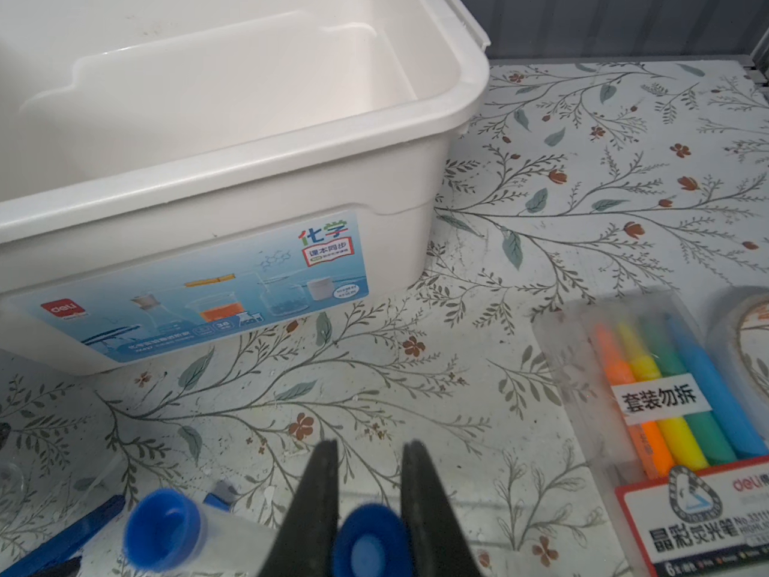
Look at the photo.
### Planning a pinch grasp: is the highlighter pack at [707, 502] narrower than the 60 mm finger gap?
No.

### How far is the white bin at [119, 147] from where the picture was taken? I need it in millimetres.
Approx. 373 mm.

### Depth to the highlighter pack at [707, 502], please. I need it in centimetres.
Approx. 20.7 cm.

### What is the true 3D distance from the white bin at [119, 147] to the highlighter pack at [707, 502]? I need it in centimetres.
Approx. 48.4 cm.

